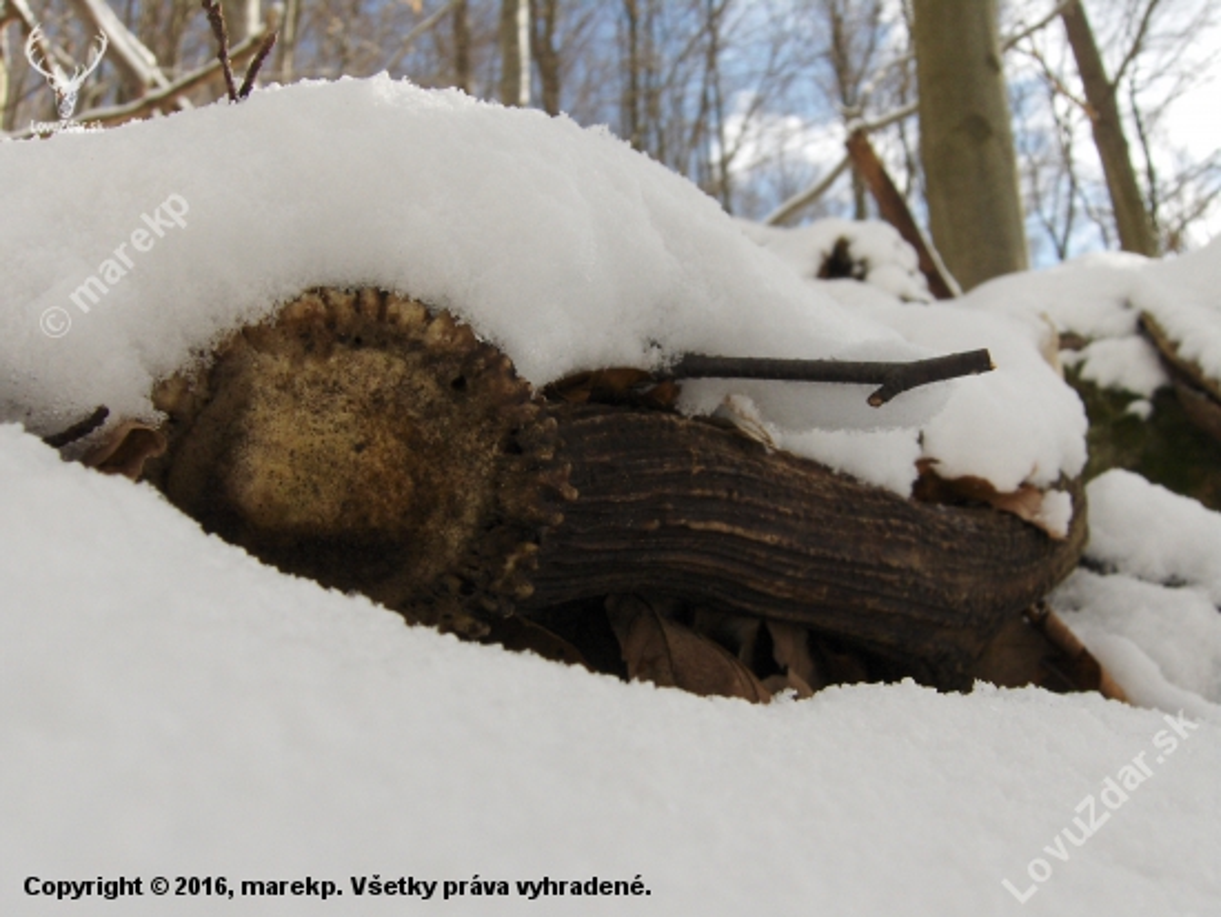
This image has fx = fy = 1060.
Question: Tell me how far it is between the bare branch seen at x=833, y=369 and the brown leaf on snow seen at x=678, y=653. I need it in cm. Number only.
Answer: 6.0

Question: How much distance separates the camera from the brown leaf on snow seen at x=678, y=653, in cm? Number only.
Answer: 19.8

